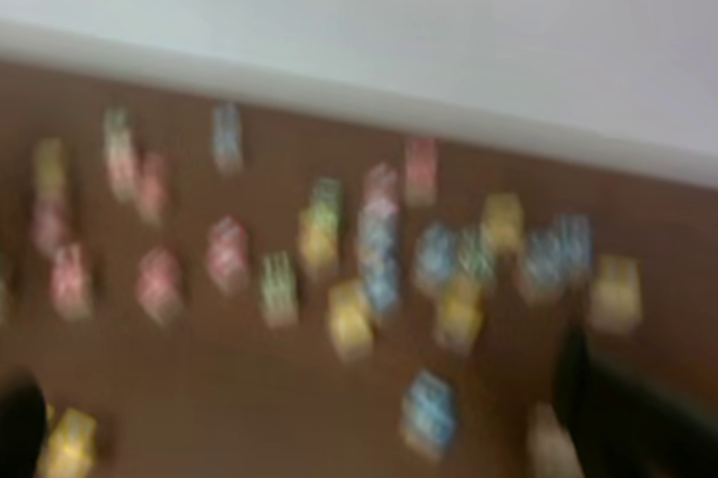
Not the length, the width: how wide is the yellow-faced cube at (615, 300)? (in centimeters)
4.3 centimetres, roughly.
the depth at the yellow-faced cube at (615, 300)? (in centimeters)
It's roughly 47.2 centimetres from the lens.
